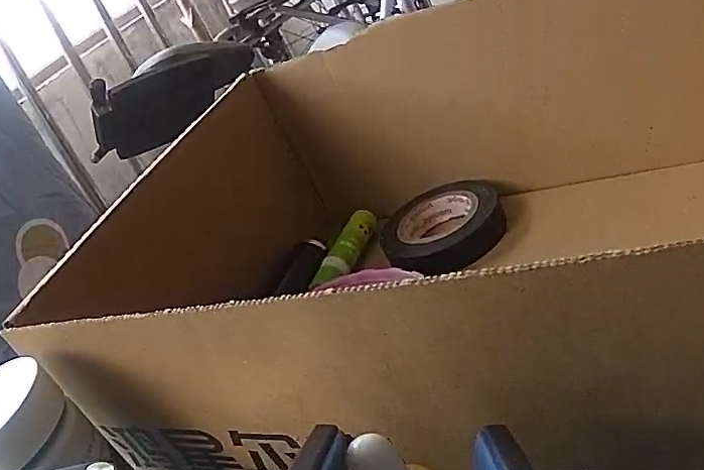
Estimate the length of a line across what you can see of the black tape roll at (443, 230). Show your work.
True size ~ 6.8 cm
Edges: (382, 248), (504, 212)
Apparent size = sqrt((504 - 382)**2 + (248 - 212)**2) = 127 px
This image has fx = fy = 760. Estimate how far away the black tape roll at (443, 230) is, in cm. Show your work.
Distance = focal length * true size / apparent size = 760 * 6.8 / 127 = 40.7 cm
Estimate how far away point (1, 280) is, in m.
1.38
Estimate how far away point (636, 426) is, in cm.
19.1
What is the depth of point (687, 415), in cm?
18.2
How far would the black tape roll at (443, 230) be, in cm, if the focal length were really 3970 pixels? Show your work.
Distance = focal length * true size / apparent size = 3970 * 6.8 / 127 = 212.6 cm
